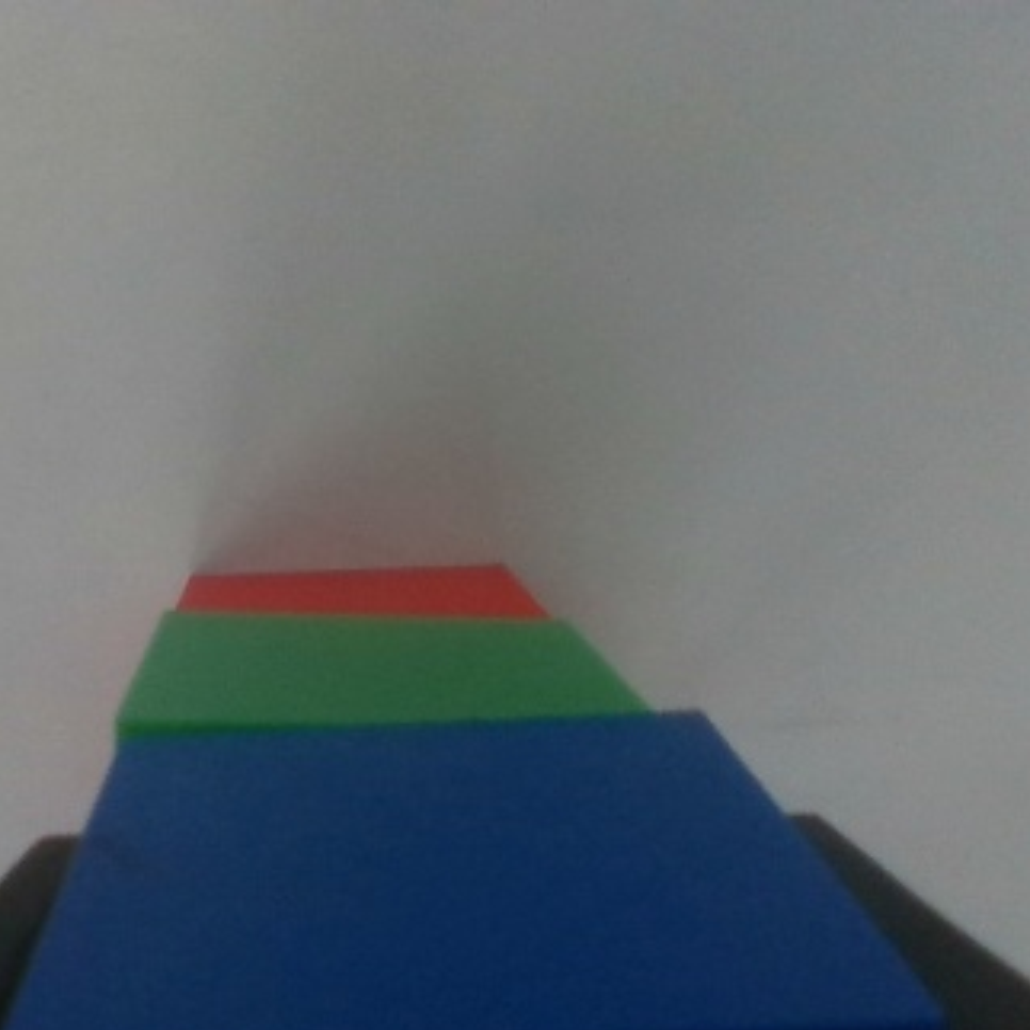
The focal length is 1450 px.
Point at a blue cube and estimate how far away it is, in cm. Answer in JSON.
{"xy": [452, 932], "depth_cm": 12.2}
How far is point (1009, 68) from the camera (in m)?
0.23
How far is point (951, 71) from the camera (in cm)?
23.3
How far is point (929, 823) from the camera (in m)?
0.25
